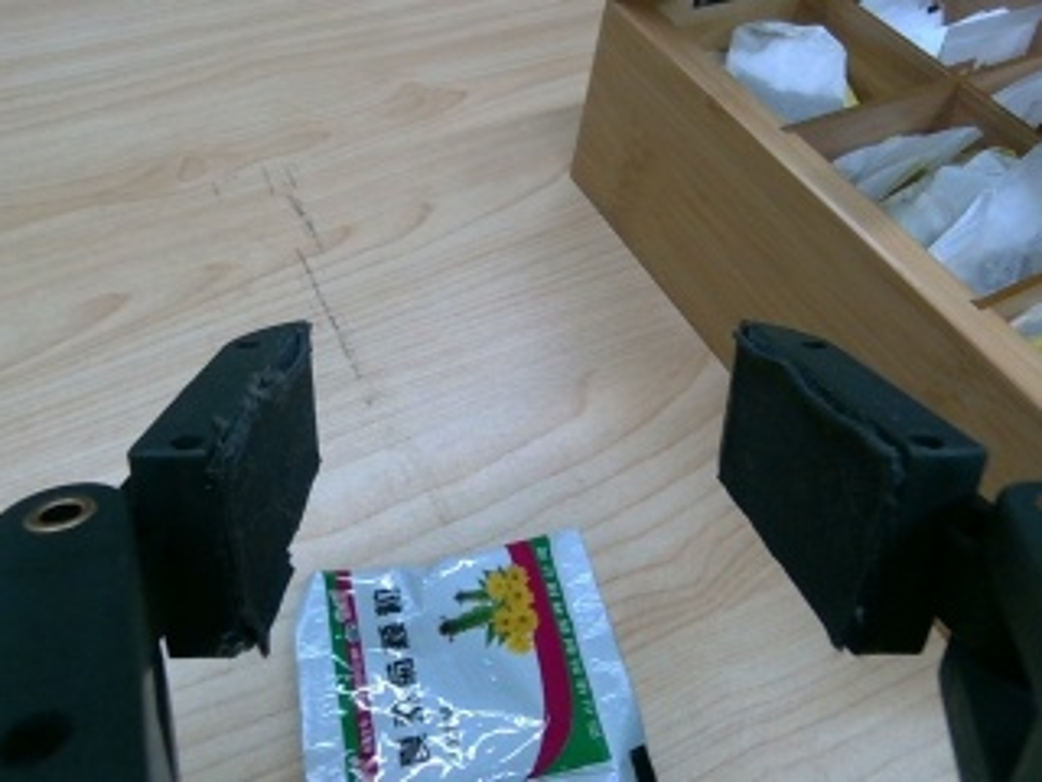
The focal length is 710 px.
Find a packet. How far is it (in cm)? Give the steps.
Pixel: (464, 676)
Edges: (302, 674), (617, 654)
Size in pixels = √((617 - 302)² + (674 - 654)²) = 316 px
Physical size ≈ 8.0 cm
Distance = focal length × physical size / size in pixels = 710 × 8.0 / 316 = 18.0 cm
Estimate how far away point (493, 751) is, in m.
0.166
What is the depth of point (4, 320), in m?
0.237
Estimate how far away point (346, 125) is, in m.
0.303
